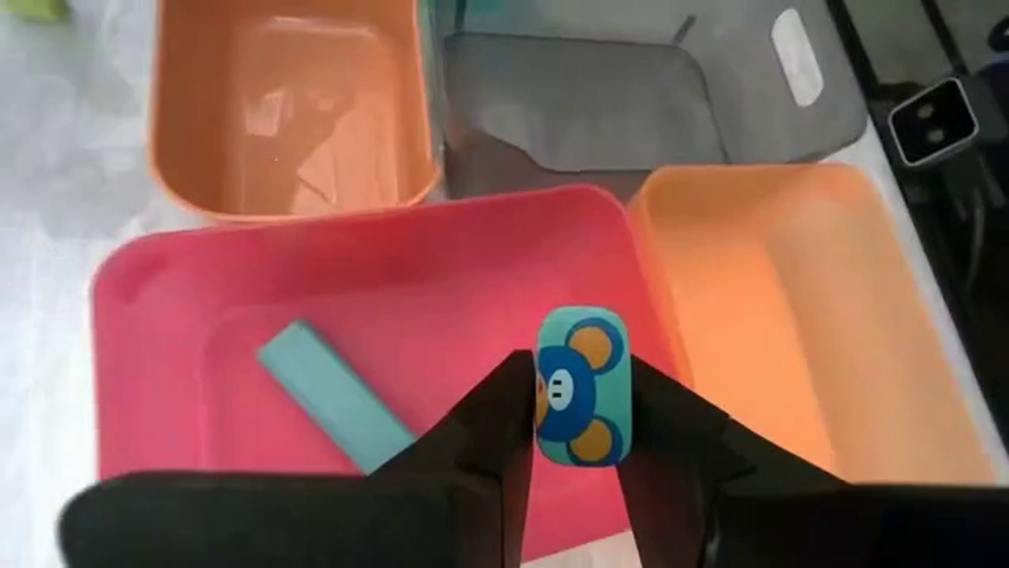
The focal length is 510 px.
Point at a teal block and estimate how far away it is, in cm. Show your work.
Pixel: (582, 387)
Endpoints: (582, 306), (585, 465)
Size in the image = sqrt((585 - 582)**2 + (465 - 306)**2) = 159 px
Real size ~ 2.6 cm
Distance from the camera = focal length * real size / size in the image = 510 * 2.6 / 159 = 8.3 cm
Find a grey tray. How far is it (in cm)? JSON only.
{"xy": [632, 117], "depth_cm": 30.8}
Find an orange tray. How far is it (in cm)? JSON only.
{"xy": [789, 316], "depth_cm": 28.9}
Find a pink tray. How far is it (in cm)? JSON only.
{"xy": [174, 308], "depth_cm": 19.2}
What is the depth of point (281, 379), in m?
0.205
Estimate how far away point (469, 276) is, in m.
0.249
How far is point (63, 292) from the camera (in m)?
0.211
